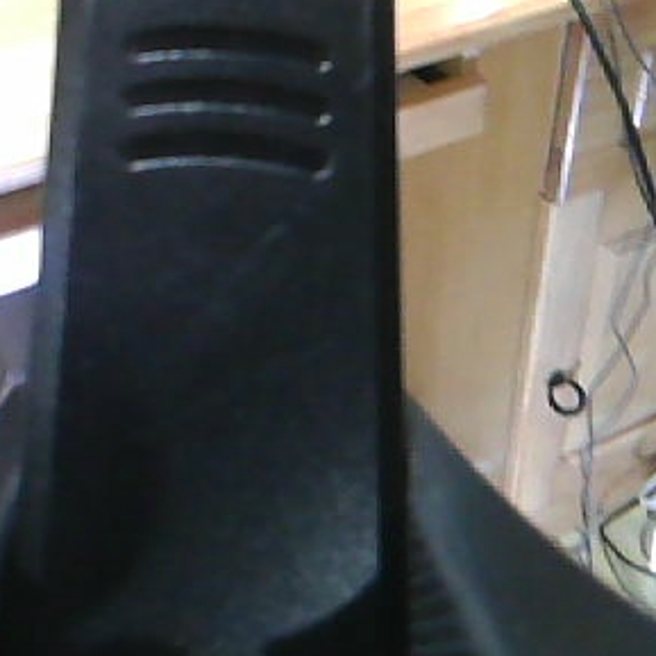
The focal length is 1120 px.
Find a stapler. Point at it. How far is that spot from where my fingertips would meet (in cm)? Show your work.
Where the fingertips would meet: pixel (202, 454), depth ≈ 12.0 cm
Stapler: pixel (219, 248), depth ≈ 10.2 cm
Forward = object depth - fingertip depth = 10.2 - 12.0 = -1.8 cm
Right of the fingertips ≈ 0.2 cm
Down from the fingertips ≈ -2.3 cm
Straight-line distance = sqrt(forward^2 + right^2 + down^2) = sqrt((-1.8)^2 + 0.2^2 + (-2.3)^2) = 2.9 cm
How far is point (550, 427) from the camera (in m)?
1.230
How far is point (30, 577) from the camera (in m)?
0.092
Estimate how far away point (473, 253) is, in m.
1.101
